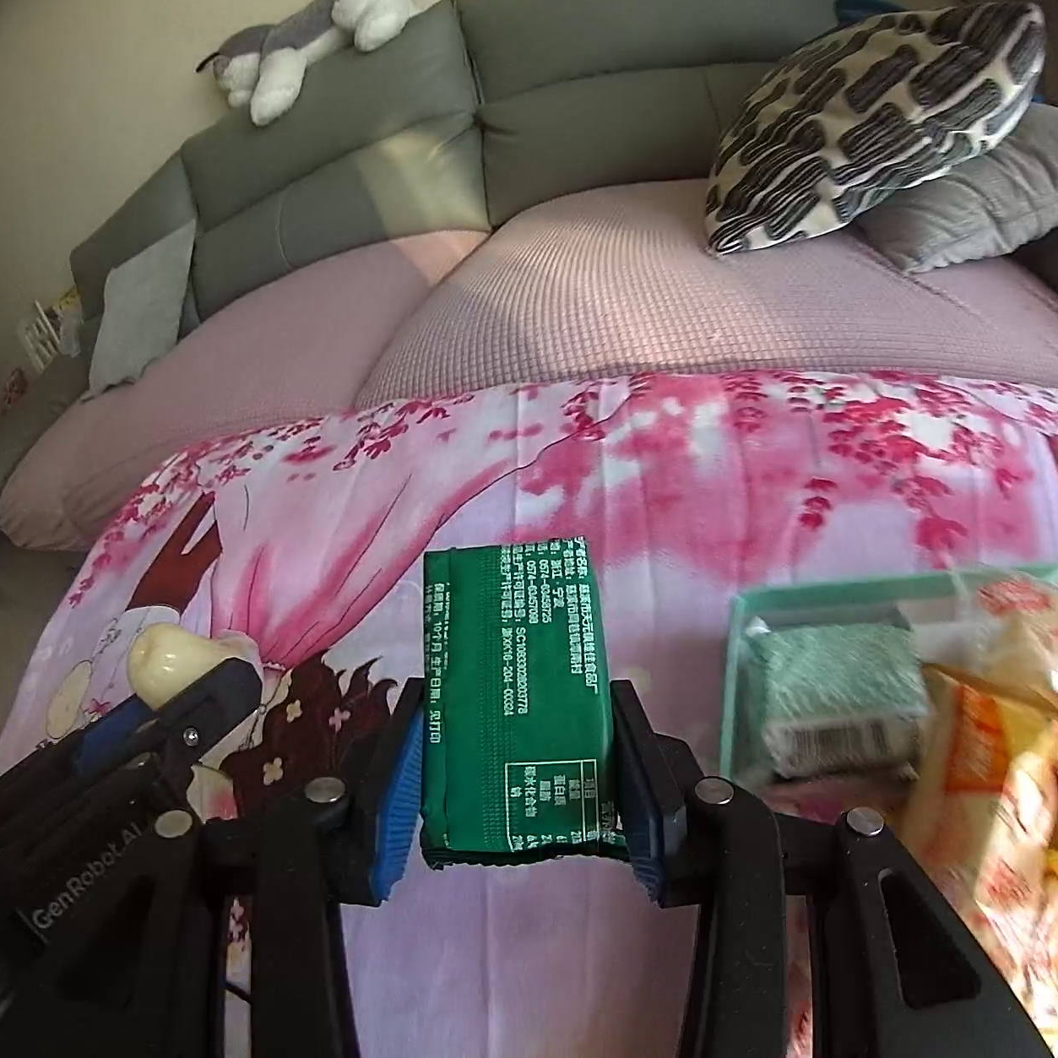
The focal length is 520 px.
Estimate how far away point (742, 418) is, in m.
0.25
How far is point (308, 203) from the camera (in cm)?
77.5
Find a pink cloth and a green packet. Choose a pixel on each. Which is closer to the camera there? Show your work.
Pink cloth: pixel (604, 282), depth ~ 38.2 cm
Green packet: pixel (519, 762), depth ~ 9.5 cm
Comparison: 9.5 < 38.2
Closer to the camera: green packet
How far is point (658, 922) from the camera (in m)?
0.13
